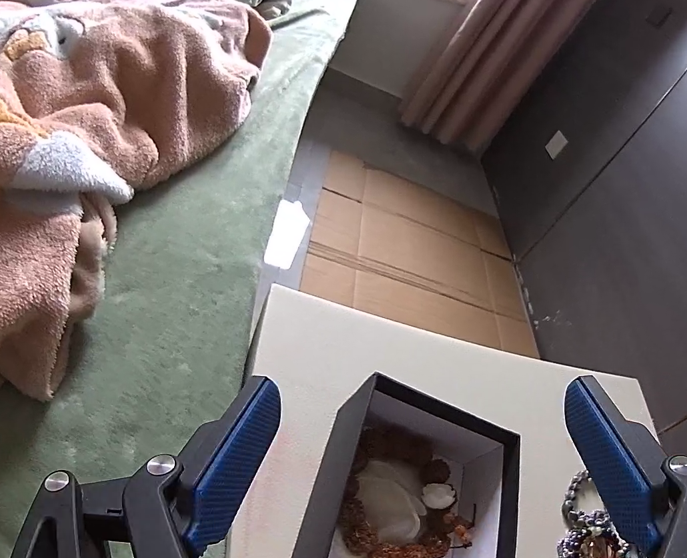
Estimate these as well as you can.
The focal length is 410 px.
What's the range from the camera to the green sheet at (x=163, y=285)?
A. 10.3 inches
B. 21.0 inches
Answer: A.
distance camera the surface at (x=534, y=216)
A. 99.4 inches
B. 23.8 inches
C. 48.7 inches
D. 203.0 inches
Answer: C.
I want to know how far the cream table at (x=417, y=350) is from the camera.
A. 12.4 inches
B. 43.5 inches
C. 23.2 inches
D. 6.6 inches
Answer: A.
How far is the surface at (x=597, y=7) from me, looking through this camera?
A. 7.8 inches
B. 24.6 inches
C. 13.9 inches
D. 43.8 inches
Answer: D.
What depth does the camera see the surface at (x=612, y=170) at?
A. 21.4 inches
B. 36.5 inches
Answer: B.
